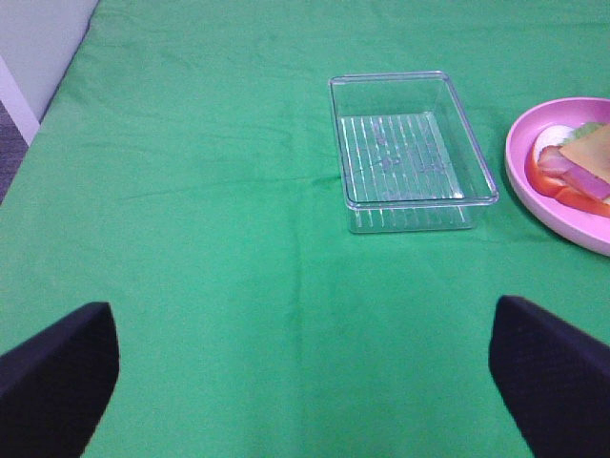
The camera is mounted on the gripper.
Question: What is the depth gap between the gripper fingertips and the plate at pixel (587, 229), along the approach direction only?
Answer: 29.8 cm

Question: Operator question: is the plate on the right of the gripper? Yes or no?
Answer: Yes

